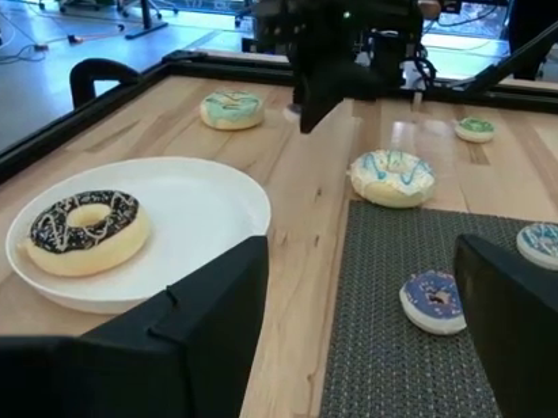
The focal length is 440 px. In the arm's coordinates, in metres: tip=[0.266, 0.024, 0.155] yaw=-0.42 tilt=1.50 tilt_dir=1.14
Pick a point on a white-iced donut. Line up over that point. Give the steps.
White-iced donut: pixel (390, 174)
Spot straight below the gripper: below the picture
Error right in the picture ~ 0.059 m
Error up in the picture ~ 0.289 m
Picture right, in the arm's axes = (cos(yaw), sin(yaw)) = (cos(-0.42), sin(-0.42)) = (0.913, -0.408)
Picture up, in the arm's axes = (-sin(yaw), cos(yaw)) = (0.408, 0.913)
Move = error right * picture right + error up * picture up = 0.059 * (0.913, -0.408) + 0.289 * (0.408, 0.913) = (0.172, 0.240) m
New position = tip + move = (0.266, 0.024) + (0.172, 0.240) = (0.438, 0.264) m
Distance to move = sqrt(0.172**2 + 0.240**2) = 0.295 m
Lined up already (within 0.02 m)? 0.295 >= 0.02, so no
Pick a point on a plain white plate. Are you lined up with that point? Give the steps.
Plain white plate: pixel (205, 202)
Spot straight below the gripper: below the picture
Error right in the picture ~ -0.107 m
Error up in the picture ~ 0.255 m
Picture right, in the arm's axes = (cos(yaw), sin(yaw)) = (cos(-0.42), sin(-0.42)) = (0.913, -0.408)
Picture up, in the arm's axes = (-sin(yaw), cos(yaw)) = (0.408, 0.913)
Move = error right * picture right + error up * picture up = -0.107 * (0.913, -0.408) + 0.255 * (0.408, 0.913) = (0.006, 0.276) m
New position = tip + move = (0.266, 0.024) + (0.006, 0.276) = (0.272, 0.300) m
Distance to move = sqrt(0.006**2 + 0.276**2) = 0.276 m
Lined up (within 0.02 m)? 0.276 >= 0.02, so no
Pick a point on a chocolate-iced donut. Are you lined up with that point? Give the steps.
Chocolate-iced donut: pixel (91, 230)
Spot straight below the gripper: below the picture
Error right in the picture ~ -0.168 m
Error up in the picture ~ 0.175 m
Picture right, in the arm's axes = (cos(yaw), sin(yaw)) = (cos(-0.42), sin(-0.42)) = (0.913, -0.408)
Picture up, in the arm's axes = (-sin(yaw), cos(yaw)) = (0.408, 0.913)
Move = error right * picture right + error up * picture up = -0.168 * (0.913, -0.408) + 0.175 * (0.408, 0.913) = (-0.082, 0.228) m
New position = tip + move = (0.266, 0.024) + (-0.082, 0.228) = (0.184, 0.252) m
Distance to move = sqrt((-0.082)**2 + 0.228**2) = 0.242 m
Lined up (within 0.02 m)? 0.242 >= 0.02, so no
